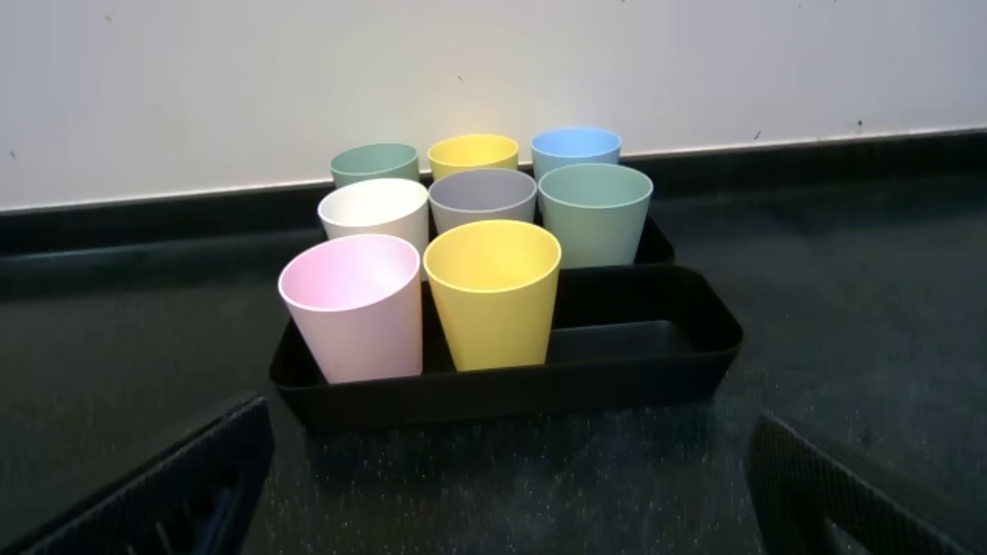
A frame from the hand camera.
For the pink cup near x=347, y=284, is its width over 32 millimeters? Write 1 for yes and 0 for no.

1

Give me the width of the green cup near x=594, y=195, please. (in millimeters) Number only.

66

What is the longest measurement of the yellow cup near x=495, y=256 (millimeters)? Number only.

87

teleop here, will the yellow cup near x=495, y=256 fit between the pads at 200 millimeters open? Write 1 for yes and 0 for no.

1

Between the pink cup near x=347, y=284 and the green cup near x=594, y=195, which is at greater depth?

green cup

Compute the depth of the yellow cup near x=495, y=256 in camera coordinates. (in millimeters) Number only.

304

